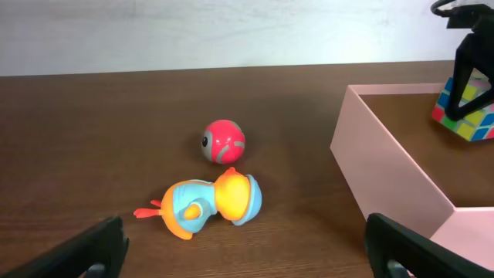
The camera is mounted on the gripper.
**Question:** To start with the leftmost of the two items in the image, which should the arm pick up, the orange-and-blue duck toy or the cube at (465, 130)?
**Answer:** the orange-and-blue duck toy

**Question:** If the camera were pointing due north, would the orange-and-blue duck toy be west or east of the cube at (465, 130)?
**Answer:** west

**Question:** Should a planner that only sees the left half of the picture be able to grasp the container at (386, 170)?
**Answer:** no

